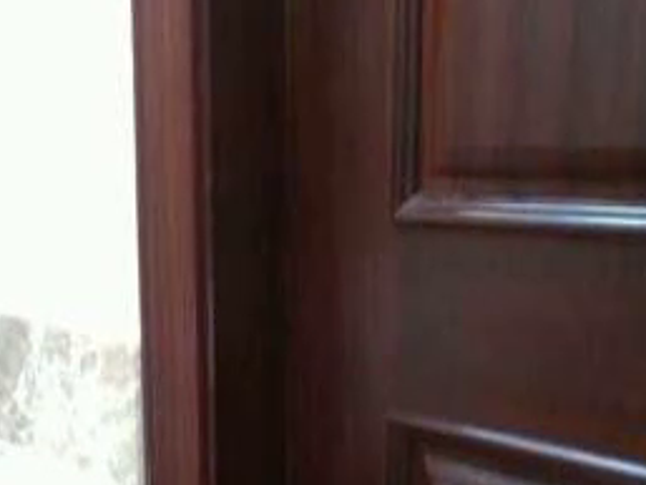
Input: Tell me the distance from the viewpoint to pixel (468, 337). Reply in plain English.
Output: In this image, the depth of pixel (468, 337) is roughly 25.8 inches.
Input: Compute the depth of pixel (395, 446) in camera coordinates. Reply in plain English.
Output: From the viewpoint of this photo, pixel (395, 446) is 27.5 inches away.
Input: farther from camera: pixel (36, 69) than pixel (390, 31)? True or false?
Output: true
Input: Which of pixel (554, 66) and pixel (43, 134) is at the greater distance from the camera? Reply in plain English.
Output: Of pixel (554, 66) and pixel (43, 134), the camera is farther from pixel (43, 134).
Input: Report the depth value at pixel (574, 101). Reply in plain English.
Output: Seen from the camera, pixel (574, 101) lies at a depth of 23.6 inches.
